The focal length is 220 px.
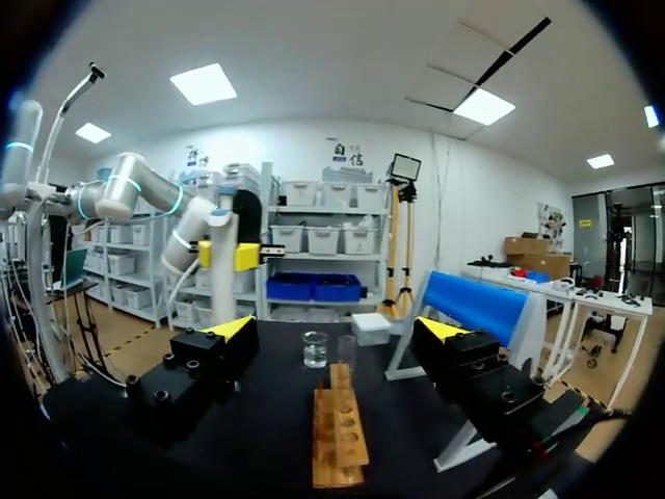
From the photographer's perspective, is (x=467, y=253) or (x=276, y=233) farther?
(x=467, y=253)

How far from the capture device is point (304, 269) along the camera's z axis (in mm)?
2463

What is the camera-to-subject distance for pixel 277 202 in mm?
2184

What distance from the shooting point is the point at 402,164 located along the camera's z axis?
5.676ft

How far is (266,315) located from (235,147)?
81.55 inches

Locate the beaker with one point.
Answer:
(314,350)

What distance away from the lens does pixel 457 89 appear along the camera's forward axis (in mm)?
1582

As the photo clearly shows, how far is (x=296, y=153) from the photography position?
8.063 ft

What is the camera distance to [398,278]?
248.4cm

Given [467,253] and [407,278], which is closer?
[407,278]

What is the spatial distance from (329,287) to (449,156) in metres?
2.40

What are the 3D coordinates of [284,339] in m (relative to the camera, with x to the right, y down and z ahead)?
(-0.172, 0.315, 0.653)

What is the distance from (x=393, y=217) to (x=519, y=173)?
3031mm

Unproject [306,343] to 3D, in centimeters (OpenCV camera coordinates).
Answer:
(-7.6, 24.7, 49.5)

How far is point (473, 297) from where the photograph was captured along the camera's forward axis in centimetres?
27.9

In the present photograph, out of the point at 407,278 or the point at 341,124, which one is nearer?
the point at 407,278

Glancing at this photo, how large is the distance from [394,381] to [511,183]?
12.585 ft

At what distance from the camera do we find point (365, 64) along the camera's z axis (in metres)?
1.48
